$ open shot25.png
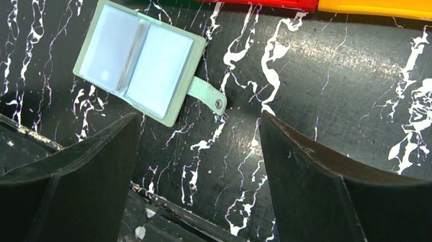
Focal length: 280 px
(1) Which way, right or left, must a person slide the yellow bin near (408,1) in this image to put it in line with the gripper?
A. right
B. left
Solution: B
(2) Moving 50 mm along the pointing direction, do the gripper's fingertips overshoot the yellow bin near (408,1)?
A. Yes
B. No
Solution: B
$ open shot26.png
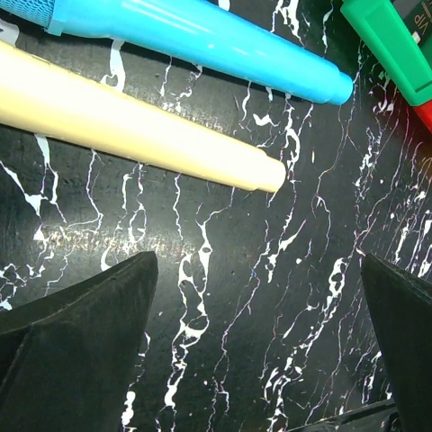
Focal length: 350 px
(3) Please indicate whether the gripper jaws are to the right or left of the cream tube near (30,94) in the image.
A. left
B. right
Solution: B
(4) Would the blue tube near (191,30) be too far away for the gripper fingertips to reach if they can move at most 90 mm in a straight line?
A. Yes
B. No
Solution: A
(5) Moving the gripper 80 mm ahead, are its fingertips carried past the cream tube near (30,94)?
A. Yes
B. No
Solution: A
